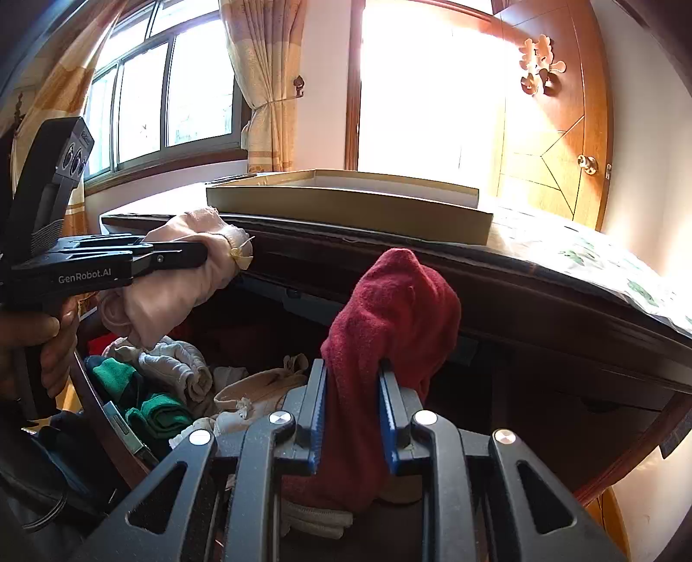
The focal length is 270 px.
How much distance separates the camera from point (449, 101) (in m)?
1.023

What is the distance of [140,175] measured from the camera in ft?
3.712

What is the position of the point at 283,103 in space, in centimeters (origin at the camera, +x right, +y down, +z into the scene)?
(-31.3, -92.4, 98.7)

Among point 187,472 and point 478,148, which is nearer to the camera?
point 187,472

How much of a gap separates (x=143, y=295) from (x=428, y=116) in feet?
4.719

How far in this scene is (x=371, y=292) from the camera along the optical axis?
0.393ft

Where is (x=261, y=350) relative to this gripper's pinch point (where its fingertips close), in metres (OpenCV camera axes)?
(-0.094, 0.019, 0.138)

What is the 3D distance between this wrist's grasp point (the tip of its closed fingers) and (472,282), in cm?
9.8

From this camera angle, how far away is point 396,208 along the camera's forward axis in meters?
0.188

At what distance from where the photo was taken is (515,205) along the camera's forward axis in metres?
0.501

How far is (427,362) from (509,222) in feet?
0.938

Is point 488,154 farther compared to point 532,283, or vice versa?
point 488,154

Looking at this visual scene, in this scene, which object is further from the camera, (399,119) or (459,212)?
(399,119)

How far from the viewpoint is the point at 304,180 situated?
0.433m

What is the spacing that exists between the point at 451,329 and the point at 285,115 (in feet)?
4.296

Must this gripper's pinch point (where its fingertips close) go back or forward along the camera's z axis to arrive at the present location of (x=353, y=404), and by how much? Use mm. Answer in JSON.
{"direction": "back", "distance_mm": 27}

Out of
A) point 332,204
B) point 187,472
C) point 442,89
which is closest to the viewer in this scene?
point 187,472

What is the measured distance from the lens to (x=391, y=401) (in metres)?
0.086

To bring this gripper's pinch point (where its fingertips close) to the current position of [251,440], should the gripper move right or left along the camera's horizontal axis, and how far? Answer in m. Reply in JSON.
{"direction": "left", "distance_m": 0.029}

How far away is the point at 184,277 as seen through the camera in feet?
0.522

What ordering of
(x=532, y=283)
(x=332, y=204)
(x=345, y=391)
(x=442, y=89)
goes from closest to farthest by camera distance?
1. (x=345, y=391)
2. (x=532, y=283)
3. (x=332, y=204)
4. (x=442, y=89)

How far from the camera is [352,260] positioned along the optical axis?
19.0cm

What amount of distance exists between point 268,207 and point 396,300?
17.9 centimetres

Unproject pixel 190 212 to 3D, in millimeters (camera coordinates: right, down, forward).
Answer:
(-127, -68, 178)

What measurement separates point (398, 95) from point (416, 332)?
1411mm

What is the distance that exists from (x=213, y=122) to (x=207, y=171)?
0.322m

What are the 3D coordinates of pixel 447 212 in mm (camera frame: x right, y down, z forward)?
(70, -61, 174)
